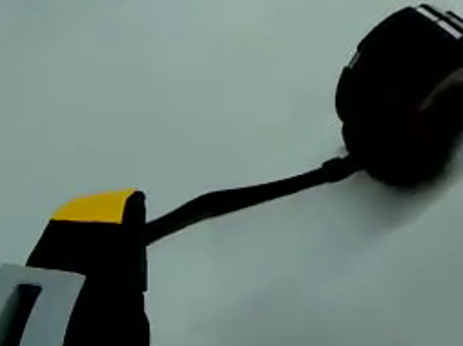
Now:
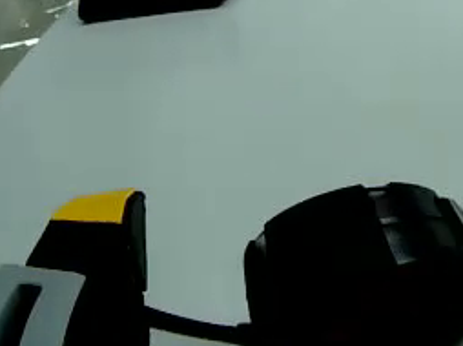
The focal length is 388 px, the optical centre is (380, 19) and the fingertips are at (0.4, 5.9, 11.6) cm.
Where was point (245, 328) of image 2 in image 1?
[330, 166]
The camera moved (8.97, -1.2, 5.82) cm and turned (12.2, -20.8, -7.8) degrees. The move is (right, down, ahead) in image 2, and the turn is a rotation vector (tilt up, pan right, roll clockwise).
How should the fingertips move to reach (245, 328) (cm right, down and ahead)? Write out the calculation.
Same point in image 1: (330, 166)
Lens distortion: too large to triangulate
Depth by eye ≈ 12.2 cm
Right of the camera ≈ -6.0 cm
Down from the camera ≈ 13.7 cm
From the fingertips = (right, down, depth) − fingertips = (-6.0, 13.7, 12.2) − (0.4, 5.9, 11.6) = (-6.4, 7.8, 0.6) cm
If I closed now, would that point be between the fingertips? no
